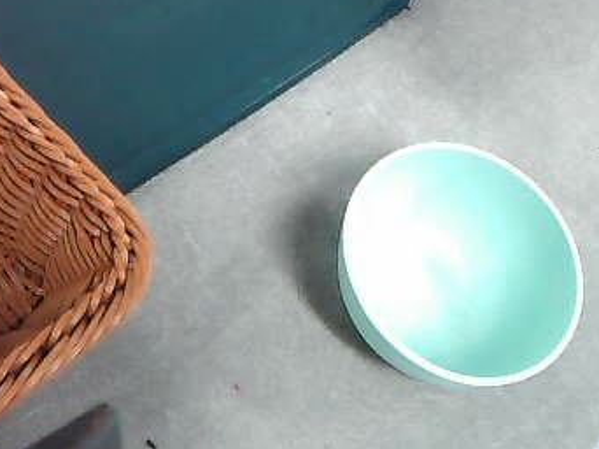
Can you tell me whether moving the gripper 6 in forward would leave its fingertips short of the bowl @ column 461, row 283?
a. Yes
b. No

a

Which way does the bowl @ column 461, row 283 need to move, left or right, to be horizontally centred in the photo?
a. left
b. right

a

